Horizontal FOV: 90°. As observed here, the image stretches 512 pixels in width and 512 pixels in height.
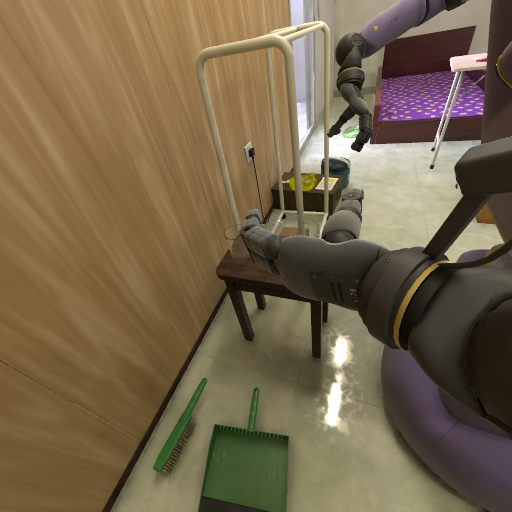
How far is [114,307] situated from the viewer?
0.691m

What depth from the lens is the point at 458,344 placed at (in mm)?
125

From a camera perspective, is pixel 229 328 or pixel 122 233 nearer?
pixel 122 233

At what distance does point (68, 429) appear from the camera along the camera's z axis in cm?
60.9

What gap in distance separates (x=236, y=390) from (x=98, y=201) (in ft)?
2.544

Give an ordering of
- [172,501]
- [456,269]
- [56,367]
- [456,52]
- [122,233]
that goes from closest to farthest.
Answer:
[456,269]
[56,367]
[122,233]
[172,501]
[456,52]

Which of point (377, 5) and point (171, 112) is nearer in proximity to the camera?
point (171, 112)

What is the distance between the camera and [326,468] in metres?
0.746

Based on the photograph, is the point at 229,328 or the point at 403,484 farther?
the point at 229,328

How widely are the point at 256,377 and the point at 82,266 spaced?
70.5 cm

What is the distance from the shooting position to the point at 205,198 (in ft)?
3.401

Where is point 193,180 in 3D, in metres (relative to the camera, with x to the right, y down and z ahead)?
(-0.232, -0.280, 0.950)

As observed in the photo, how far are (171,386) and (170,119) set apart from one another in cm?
93.5

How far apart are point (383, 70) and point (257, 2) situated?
306.6 centimetres

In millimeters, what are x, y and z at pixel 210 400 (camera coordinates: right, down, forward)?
(-167, 529, 938)

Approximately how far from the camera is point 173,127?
822 mm

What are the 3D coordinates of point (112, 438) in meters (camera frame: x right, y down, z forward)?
(-0.411, 0.523, 0.734)

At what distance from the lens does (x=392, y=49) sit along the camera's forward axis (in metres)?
3.305

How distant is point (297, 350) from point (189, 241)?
604 millimetres

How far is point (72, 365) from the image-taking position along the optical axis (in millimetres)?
601

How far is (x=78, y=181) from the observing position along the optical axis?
0.567 m

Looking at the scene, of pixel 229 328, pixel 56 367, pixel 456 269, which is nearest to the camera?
pixel 456 269

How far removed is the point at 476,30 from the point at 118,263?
15.254 ft
